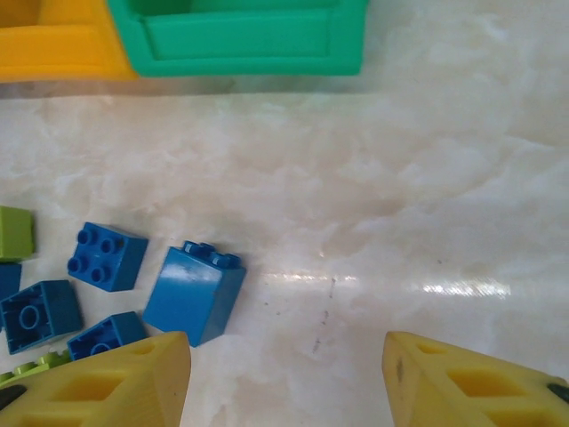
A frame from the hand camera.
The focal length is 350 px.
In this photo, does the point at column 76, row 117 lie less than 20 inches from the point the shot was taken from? yes
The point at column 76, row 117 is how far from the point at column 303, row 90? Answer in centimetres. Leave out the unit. 15.5
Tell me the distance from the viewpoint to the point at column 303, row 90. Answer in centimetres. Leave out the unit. 19.7
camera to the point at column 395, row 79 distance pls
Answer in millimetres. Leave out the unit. 185
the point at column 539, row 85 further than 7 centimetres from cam yes
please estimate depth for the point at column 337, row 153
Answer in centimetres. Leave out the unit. 18.8
